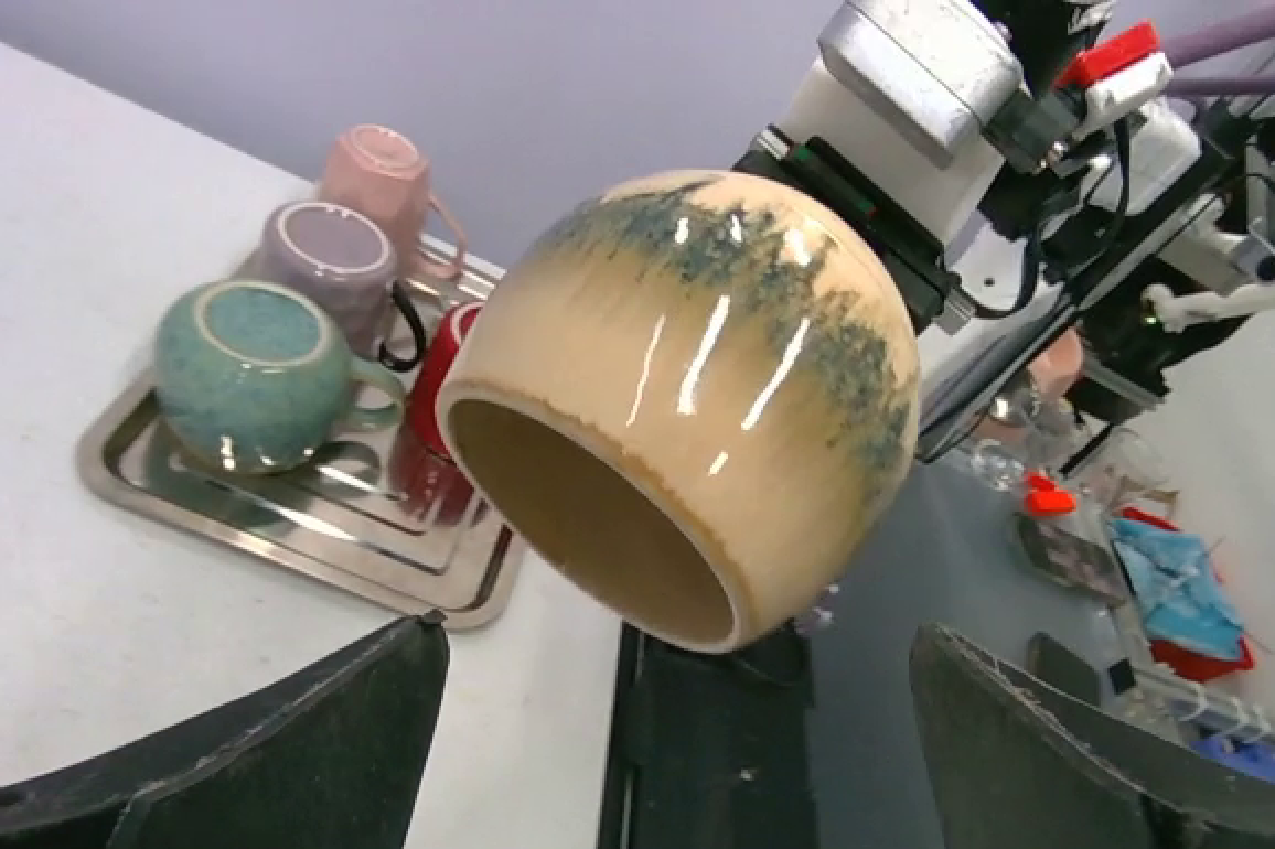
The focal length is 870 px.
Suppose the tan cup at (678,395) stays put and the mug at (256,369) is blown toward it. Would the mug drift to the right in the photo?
Yes.
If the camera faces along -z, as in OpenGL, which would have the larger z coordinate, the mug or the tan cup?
The tan cup.
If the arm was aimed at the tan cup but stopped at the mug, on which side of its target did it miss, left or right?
Left.
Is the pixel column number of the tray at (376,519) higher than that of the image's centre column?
No.
